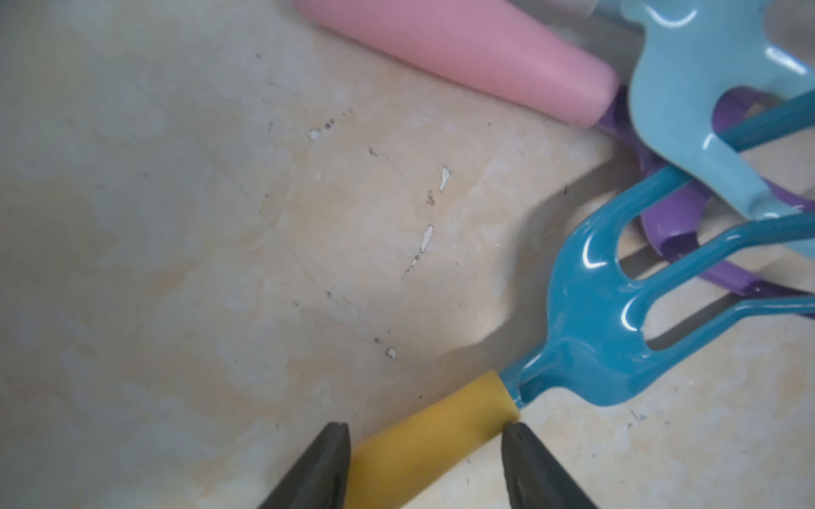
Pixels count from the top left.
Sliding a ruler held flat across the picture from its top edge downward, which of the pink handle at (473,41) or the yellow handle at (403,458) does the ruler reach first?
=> the pink handle
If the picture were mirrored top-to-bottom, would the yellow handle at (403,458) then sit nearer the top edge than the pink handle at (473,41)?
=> yes
